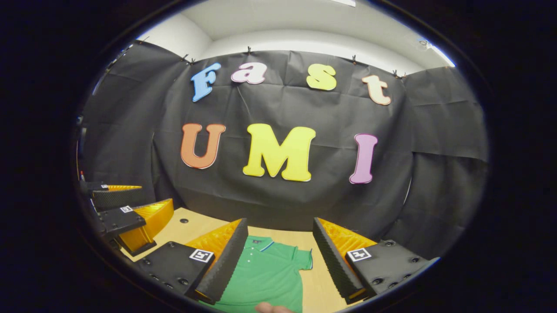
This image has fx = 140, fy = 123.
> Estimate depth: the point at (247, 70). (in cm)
~72.4 centimetres
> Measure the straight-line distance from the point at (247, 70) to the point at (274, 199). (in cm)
~92.8 centimetres
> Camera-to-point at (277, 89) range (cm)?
~72.7 centimetres
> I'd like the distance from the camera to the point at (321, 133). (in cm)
~71.4 centimetres
